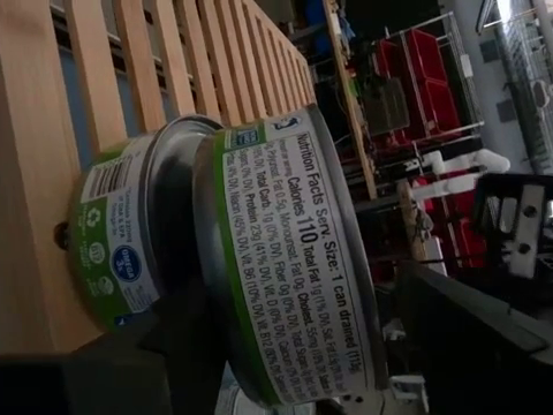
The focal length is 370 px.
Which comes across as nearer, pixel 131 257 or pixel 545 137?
pixel 131 257

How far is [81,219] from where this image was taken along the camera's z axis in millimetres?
110

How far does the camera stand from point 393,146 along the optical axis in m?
3.103

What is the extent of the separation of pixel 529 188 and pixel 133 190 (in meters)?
0.197

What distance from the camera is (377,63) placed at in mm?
3285

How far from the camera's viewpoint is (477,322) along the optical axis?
0.221 ft

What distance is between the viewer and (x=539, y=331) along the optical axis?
6.3cm

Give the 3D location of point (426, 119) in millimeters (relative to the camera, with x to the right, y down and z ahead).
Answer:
(1364, -800, 3358)

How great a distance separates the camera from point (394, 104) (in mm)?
3077

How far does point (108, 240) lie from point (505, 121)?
4.381m

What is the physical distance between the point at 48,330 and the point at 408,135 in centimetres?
357.0

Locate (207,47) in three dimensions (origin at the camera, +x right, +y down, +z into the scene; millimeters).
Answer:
(-44, -102, 240)

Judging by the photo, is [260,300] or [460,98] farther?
[460,98]

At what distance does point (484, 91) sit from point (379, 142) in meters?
1.556

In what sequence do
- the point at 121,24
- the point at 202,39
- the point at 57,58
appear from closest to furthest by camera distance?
the point at 57,58 < the point at 121,24 < the point at 202,39

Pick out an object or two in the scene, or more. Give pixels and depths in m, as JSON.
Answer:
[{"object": "shelf", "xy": [15, 137], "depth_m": 0.106}, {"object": "green-labelled tin", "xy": [281, 254], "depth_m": 0.087}]

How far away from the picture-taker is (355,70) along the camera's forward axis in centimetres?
297.2

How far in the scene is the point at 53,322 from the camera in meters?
0.104
